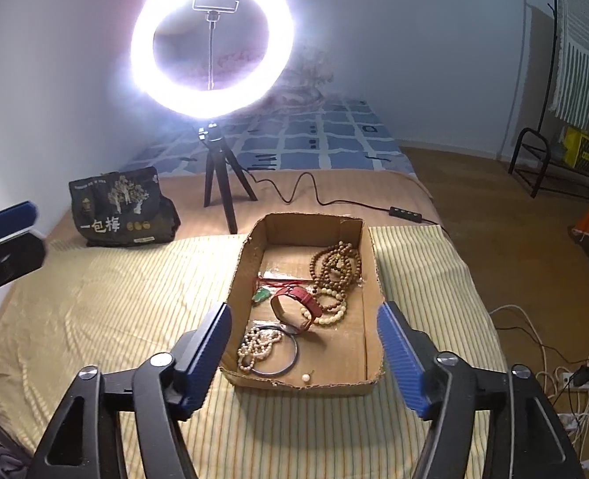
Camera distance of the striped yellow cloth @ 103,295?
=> 38 cm
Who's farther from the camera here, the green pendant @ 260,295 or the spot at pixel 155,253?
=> The spot at pixel 155,253
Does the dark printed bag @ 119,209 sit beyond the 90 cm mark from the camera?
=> No
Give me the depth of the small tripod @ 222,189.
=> 48 cm
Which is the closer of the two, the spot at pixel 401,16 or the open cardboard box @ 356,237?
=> The open cardboard box @ 356,237
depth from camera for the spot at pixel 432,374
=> 7 cm
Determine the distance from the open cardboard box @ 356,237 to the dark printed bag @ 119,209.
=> 44 cm
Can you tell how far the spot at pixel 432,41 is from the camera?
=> 116 cm
